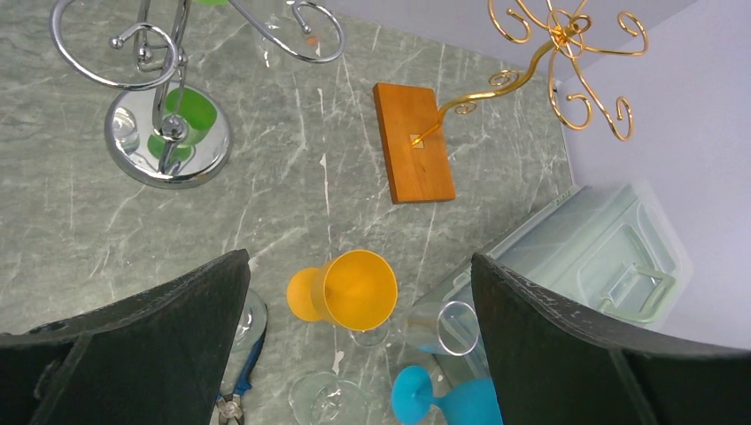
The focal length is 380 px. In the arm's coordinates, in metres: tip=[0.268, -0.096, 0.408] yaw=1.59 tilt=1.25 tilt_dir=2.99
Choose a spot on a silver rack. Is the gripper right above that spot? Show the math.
Silver rack: at (167, 135)
Spot straight below the gripper: (223, 314)
Error right in the image ~ -0.099 m
Error up in the image ~ 0.214 m
Image right, in the arm's axes = (cos(yaw), sin(yaw)) = (cos(1.59), sin(1.59)) = (-0.019, 1.000)
Image up, in the arm's axes = (-sin(yaw), cos(yaw)) = (-1.000, -0.019)
Move = error right * image right + error up * image up = -0.099 * (-0.019, 1.000) + 0.214 * (-1.000, -0.019) = (-0.212, -0.103) m
Target = tip + move = (0.268, -0.096) + (-0.212, -0.103) = (0.056, -0.199) m
Length of the move = sqrt((-0.212)**2 + (-0.103)**2) = 0.236 m
Lined up (within 0.02 m)? 0.236 >= 0.02, so no
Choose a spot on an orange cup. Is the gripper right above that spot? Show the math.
Orange cup: at (343, 294)
Spot straight below the gripper: (223, 314)
Error right in the image ~ 0.123 m
Error up in the image ~ 0.025 m
Image right, in the arm's axes = (cos(yaw), sin(yaw)) = (cos(1.59), sin(1.59)) = (-0.019, 1.000)
Image up, in the arm's axes = (-sin(yaw), cos(yaw)) = (-1.000, -0.019)
Move = error right * image right + error up * image up = 0.123 * (-0.019, 1.000) + 0.025 * (-1.000, -0.019) = (-0.027, 0.123) m
Target = tip + move = (0.268, -0.096) + (-0.027, 0.123) = (0.241, 0.027) m
Length of the move = sqrt((-0.027)**2 + 0.123**2) = 0.126 m
Lined up (within 0.02 m)? 0.126 >= 0.02, so no
